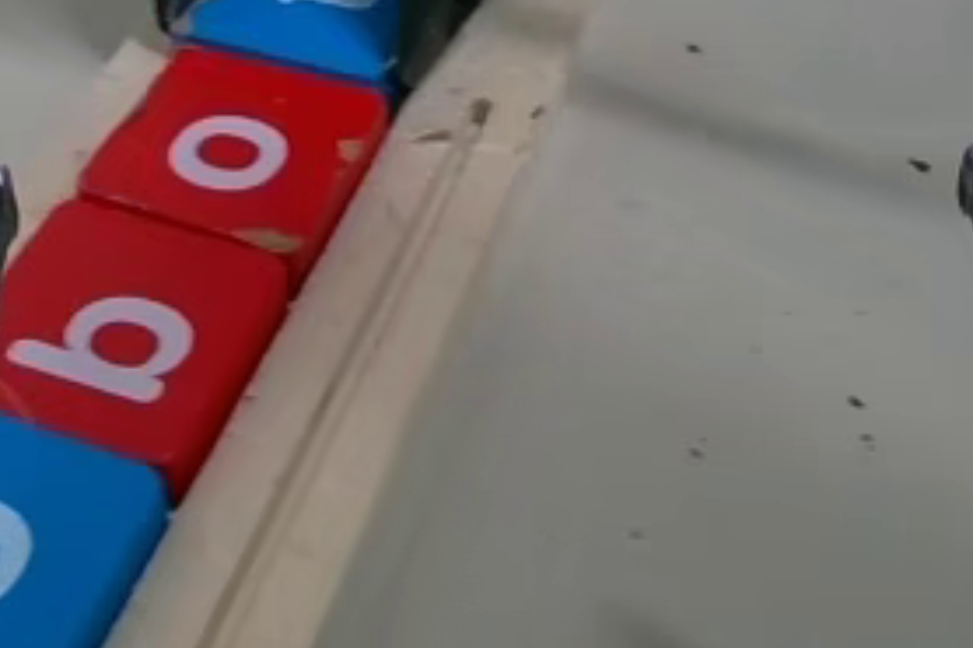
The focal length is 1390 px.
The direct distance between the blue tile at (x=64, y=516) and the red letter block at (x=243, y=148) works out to 2 inches.
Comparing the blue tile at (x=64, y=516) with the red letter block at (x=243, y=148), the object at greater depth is the red letter block.
